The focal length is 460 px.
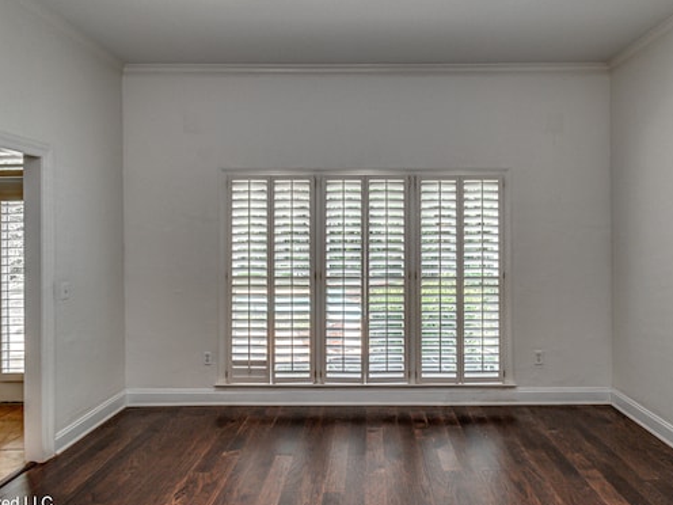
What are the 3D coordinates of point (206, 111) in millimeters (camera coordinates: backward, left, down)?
(-4013, 1109, -1216)

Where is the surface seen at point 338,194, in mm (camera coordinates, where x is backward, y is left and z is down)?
(-3903, -24, -495)

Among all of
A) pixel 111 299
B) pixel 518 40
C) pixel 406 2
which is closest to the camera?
pixel 406 2

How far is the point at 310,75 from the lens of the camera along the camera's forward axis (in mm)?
3936

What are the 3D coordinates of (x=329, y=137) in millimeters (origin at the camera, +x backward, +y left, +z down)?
(-3940, 58, -991)

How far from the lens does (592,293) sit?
151 inches

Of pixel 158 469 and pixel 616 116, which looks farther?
pixel 616 116

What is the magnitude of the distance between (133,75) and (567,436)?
453 centimetres

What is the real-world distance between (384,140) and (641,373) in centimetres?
277

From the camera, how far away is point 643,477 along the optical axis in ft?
8.82

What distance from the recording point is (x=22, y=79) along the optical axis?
294 cm

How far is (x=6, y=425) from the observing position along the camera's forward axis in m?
3.75

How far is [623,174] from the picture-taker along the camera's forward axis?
3.60 metres

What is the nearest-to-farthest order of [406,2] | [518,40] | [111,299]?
[406,2], [518,40], [111,299]

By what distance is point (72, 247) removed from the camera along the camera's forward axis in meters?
3.43

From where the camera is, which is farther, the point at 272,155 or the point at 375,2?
the point at 272,155

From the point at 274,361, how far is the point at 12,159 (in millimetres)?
2807

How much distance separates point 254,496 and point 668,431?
2.82m

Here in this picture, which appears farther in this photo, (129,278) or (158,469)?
(129,278)

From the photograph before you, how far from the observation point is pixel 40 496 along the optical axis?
2776 millimetres

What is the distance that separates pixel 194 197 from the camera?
13.2 ft

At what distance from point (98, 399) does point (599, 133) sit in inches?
183

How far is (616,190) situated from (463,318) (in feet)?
5.53
